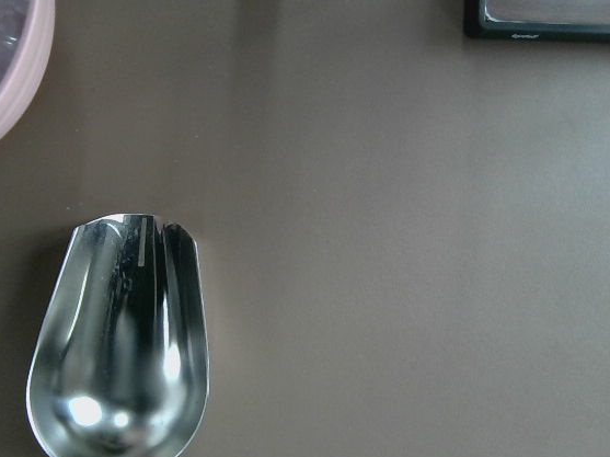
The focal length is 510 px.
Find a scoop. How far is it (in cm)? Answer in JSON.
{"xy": [117, 391], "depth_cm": 29.2}
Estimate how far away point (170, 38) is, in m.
0.31
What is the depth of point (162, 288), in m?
0.30
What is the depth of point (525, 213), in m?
0.33
